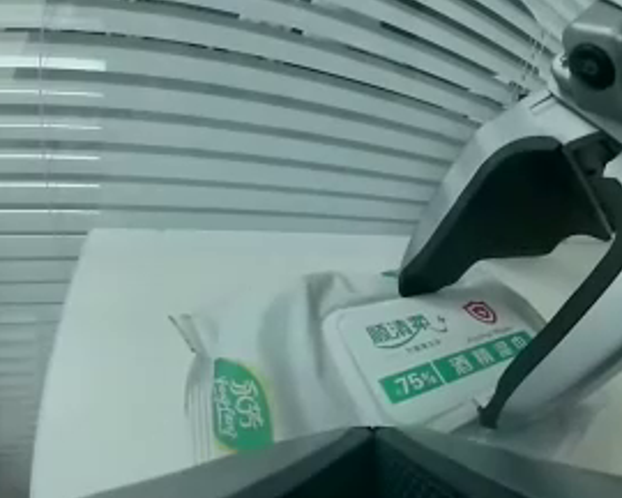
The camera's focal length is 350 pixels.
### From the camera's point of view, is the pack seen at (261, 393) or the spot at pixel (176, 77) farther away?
the spot at pixel (176, 77)

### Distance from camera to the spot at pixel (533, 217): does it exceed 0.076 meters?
yes

